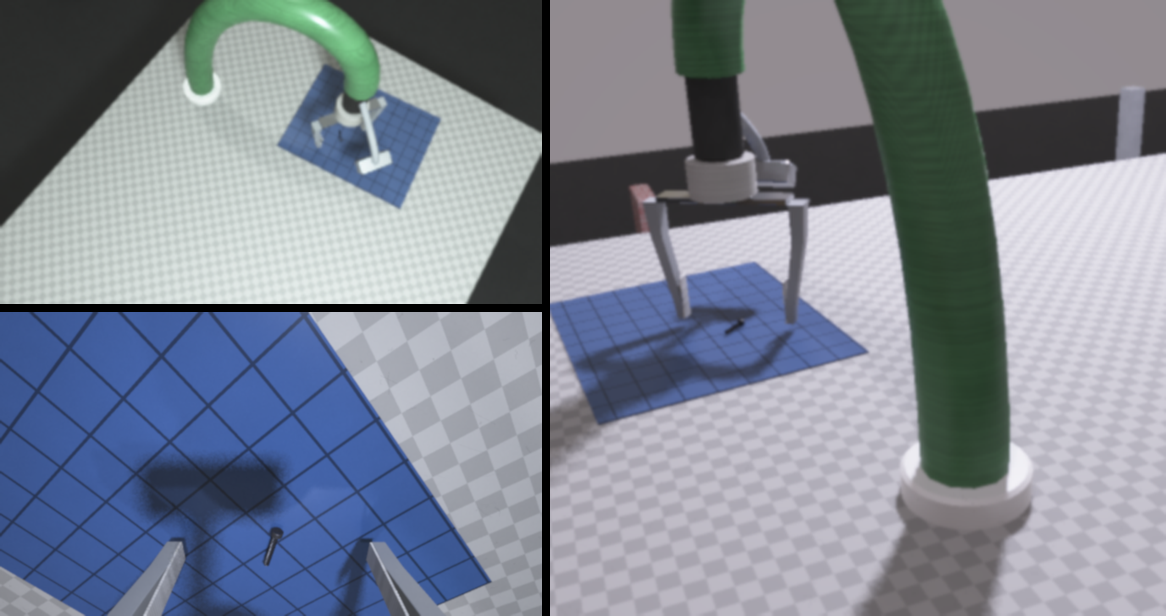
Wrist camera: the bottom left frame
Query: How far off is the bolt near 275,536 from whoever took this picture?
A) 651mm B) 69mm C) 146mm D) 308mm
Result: C
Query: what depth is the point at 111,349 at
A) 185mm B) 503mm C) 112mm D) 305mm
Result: C
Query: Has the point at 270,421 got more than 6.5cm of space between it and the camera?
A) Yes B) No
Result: A
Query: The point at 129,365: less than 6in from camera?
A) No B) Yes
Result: B
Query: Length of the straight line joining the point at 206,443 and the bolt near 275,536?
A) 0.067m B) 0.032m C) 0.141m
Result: A
